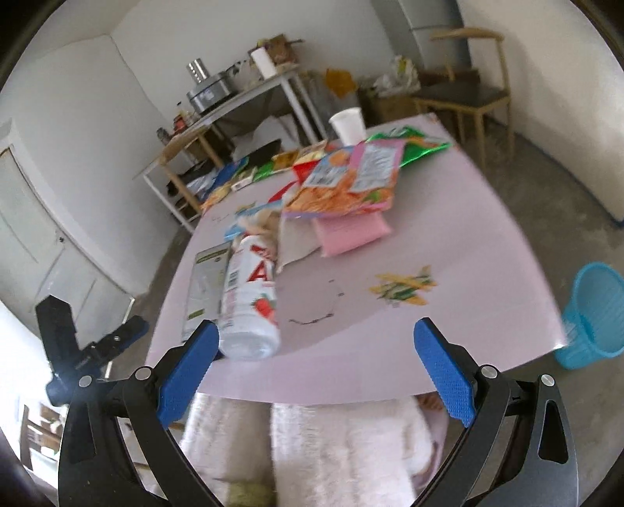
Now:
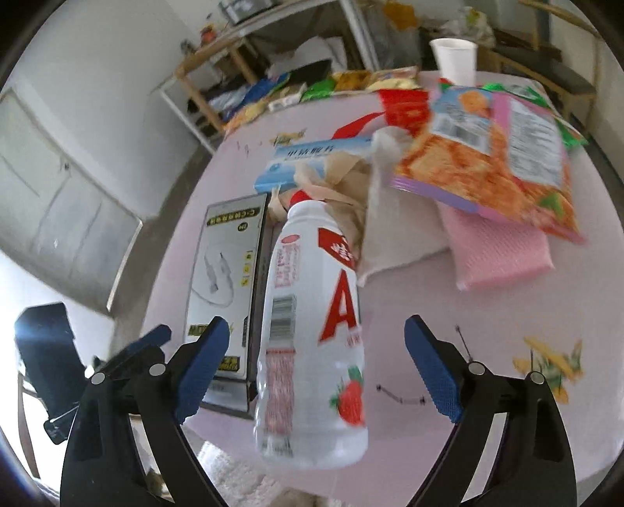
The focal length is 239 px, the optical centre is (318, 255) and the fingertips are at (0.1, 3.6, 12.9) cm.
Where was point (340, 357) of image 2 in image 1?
[257, 288]
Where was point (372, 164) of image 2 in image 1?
[282, 211]
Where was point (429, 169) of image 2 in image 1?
[300, 204]
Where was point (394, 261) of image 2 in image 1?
[295, 257]
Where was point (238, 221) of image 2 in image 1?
[215, 257]
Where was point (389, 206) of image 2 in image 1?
[289, 230]
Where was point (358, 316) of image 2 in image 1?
[269, 277]
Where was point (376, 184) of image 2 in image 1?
[283, 221]
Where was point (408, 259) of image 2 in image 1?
[303, 254]
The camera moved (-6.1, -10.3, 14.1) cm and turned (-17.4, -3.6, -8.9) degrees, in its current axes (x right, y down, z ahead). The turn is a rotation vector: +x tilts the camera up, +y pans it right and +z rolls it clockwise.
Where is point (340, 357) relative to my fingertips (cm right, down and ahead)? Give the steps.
In image 1: (257, 288)
Lens distortion: small
Corrected for the turn = (257, 288) rotated by (17.4, 3.6, 8.9) degrees = (274, 206)
Shift in y = 206 - 357 = -151 px
Pixels from centre = 206 - 255 = -49 px
Depth = (focal length * move down - pixels from centre * move ahead) / shift = (239 * (-10.3) - (-49) * 14.1) / (-151) = (-2461.7 - (-690.9)) / (-151) = -1770.8 / (-151) = 11.7 cm
Right of the camera ~ 1.2 cm
Down from the camera ~ 5.3 cm
Offset = (right, down, depth) - fingertips = (1.2, 5.3, 11.7) - (0.1, 3.6, 12.9) = (1.1, 1.7, -1.2) cm
Between the fingers? maybe
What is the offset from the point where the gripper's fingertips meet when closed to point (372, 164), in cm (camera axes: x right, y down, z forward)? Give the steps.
In image 1: (282, 211)
Lens distortion: too large to triangulate
Depth by eye ~ 18.5 cm
Right of the camera ~ 4.5 cm
Down from the camera ~ -7.5 cm
Offset = (right, down, depth) - fingertips = (4.5, -7.5, 18.5) - (0.1, 3.6, 12.9) = (4.4, -11.1, 5.6) cm
Between the fingers? no
